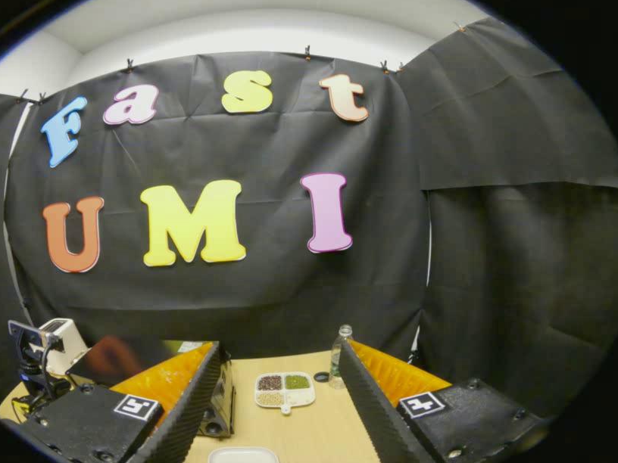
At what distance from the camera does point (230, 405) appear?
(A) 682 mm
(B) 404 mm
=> B
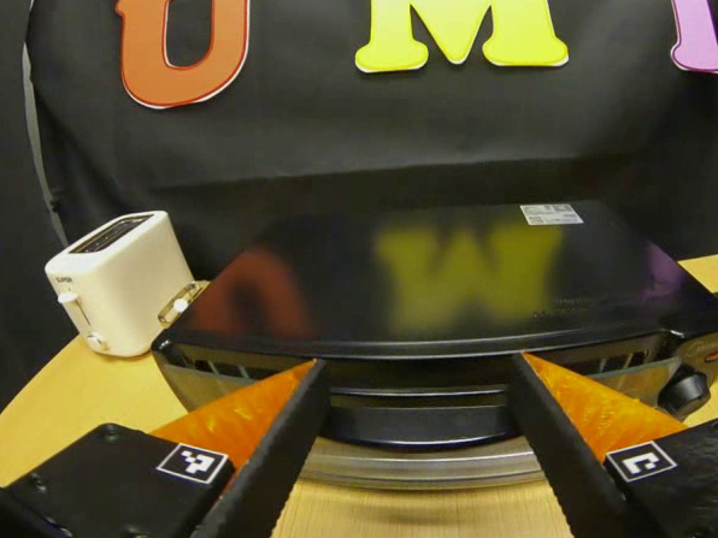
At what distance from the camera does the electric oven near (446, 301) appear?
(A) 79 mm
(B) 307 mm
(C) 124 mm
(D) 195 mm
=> D
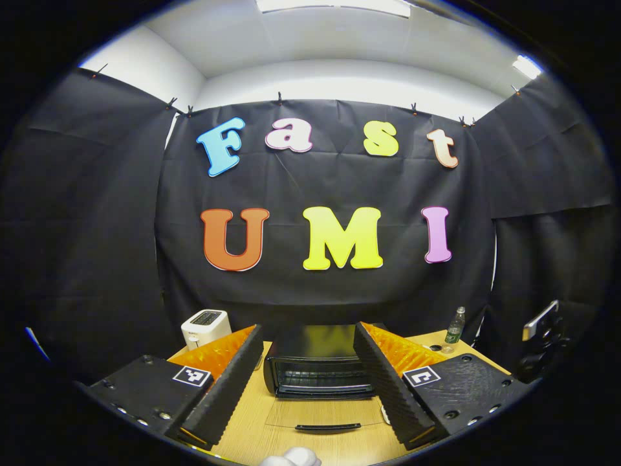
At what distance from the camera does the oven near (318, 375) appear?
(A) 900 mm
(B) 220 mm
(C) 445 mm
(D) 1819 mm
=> C
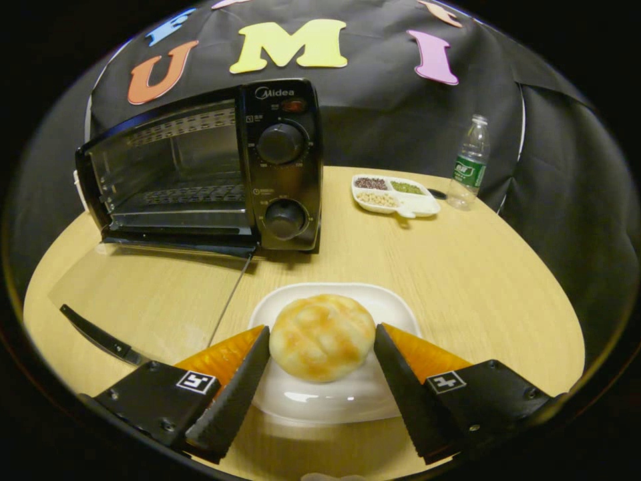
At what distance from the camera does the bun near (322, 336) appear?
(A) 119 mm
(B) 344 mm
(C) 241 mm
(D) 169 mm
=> A
